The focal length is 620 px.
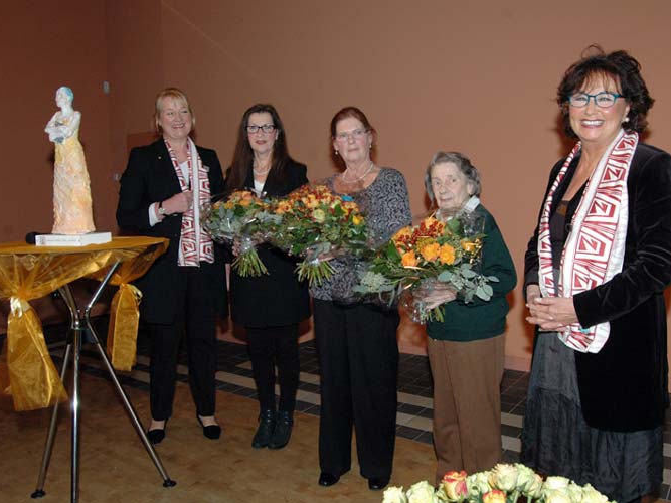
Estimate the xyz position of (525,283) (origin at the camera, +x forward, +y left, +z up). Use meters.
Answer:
(2.08, -0.64, -0.11)

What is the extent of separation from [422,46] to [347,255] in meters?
3.03

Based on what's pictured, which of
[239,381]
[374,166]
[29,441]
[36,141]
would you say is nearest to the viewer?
[374,166]

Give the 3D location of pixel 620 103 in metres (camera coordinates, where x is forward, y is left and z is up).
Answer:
(1.78, -0.82, 0.43)

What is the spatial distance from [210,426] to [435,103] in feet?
9.69

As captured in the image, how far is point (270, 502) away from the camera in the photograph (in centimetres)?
273

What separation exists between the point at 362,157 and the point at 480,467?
135cm

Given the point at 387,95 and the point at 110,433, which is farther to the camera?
the point at 387,95

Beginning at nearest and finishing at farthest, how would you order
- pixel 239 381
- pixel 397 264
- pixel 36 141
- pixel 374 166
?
1. pixel 397 264
2. pixel 374 166
3. pixel 239 381
4. pixel 36 141

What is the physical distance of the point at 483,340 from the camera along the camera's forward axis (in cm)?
236

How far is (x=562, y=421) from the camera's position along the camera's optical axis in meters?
1.84

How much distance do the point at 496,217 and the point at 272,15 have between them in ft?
9.27

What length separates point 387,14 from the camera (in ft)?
16.3

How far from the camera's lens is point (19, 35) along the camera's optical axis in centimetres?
636

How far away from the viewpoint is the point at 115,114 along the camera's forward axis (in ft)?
23.7

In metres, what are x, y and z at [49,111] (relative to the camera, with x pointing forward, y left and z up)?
(6.64, 3.07, 1.51)

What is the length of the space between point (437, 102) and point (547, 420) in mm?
3416

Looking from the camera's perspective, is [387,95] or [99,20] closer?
[387,95]

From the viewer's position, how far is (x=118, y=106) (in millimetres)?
7167

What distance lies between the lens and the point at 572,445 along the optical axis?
1.82m

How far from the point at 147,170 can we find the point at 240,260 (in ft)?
2.72

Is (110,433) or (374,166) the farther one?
(110,433)

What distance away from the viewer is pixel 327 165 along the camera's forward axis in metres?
5.53
